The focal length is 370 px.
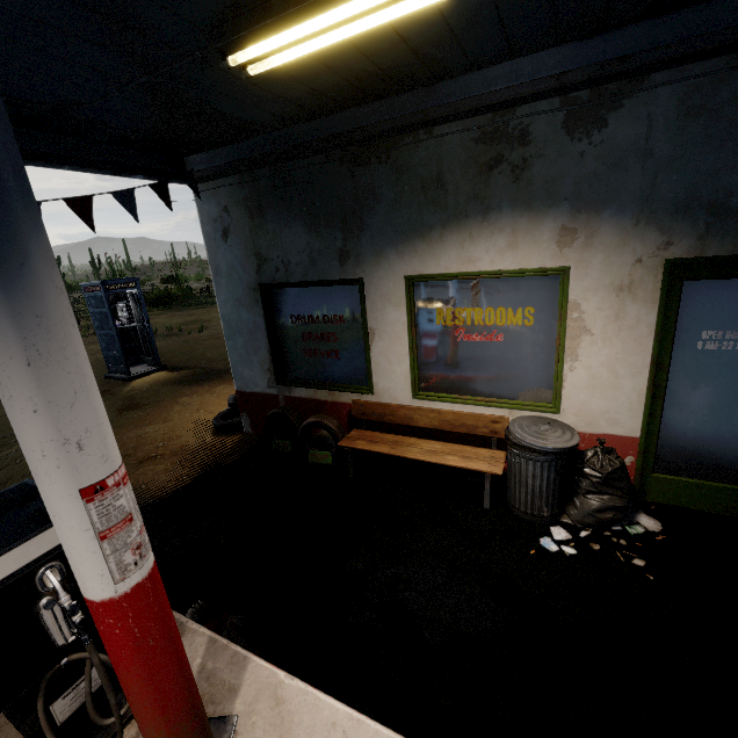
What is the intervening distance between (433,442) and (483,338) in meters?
1.44

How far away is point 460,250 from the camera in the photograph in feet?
13.3

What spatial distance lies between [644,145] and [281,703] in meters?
4.97

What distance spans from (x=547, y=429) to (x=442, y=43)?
3476 millimetres

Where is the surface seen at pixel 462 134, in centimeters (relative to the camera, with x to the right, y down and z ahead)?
(93, -235, 369)

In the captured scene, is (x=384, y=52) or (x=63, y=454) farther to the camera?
(x=384, y=52)

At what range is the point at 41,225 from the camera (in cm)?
128

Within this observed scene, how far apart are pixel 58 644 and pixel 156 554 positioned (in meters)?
2.30

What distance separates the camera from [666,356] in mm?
3561

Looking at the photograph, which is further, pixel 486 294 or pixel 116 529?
pixel 486 294

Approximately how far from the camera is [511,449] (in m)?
3.85

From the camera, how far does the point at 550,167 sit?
3.45 metres

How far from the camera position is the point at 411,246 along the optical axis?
14.0 ft

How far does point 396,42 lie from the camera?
8.97 feet

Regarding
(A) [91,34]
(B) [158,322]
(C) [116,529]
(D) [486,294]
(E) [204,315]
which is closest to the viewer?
(C) [116,529]

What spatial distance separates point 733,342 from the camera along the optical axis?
3.32 metres

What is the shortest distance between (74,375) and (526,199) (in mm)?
3839

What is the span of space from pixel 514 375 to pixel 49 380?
4.06 meters

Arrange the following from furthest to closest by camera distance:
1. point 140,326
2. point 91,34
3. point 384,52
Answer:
point 140,326 → point 384,52 → point 91,34

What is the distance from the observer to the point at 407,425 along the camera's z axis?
4.84 meters

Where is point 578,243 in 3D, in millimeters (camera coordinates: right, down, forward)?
(2000, -1206, 3536)

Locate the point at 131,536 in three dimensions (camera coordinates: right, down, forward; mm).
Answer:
(-1011, 713, 1588)

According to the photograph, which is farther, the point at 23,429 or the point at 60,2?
the point at 60,2
